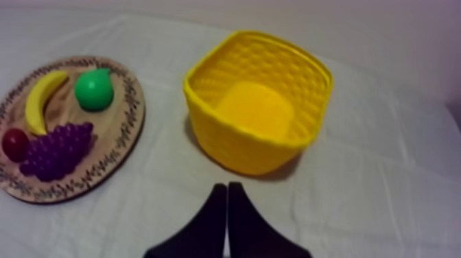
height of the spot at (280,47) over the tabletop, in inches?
3.5 inches.
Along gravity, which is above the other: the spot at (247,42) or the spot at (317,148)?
The spot at (247,42).
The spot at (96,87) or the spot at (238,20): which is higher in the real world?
The spot at (96,87).
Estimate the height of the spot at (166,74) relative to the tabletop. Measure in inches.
0.0 inches.
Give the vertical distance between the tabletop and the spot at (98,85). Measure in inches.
1.8 inches.
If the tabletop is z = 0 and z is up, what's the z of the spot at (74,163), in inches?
0.7 inches.
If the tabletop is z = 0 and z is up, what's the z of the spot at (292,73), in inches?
2.2 inches.
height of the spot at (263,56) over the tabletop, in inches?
2.5 inches.
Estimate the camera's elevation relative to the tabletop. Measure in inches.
13.1 inches.
